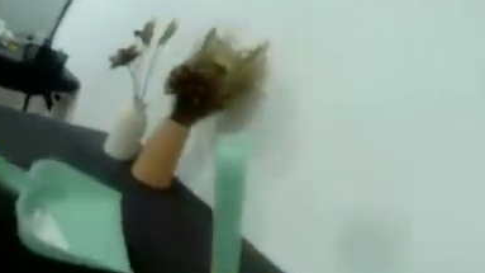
Length of the tan vase at column 153, row 169?
Options: 234 mm | 136 mm
136 mm
Looking at the picture, what's the actual width of the tan vase at column 153, row 169?
Options: 225 mm | 77 mm | 387 mm | 131 mm
77 mm
Looking at this photo, what's the depth of the white vase at column 123, row 144?
Options: 560 mm | 1162 mm | 4994 mm | 2409 mm
560 mm
Tell me the distance from the viewpoint to the tan vase at column 153, row 169.
Options: 149 mm | 513 mm | 276 mm | 80 mm
513 mm
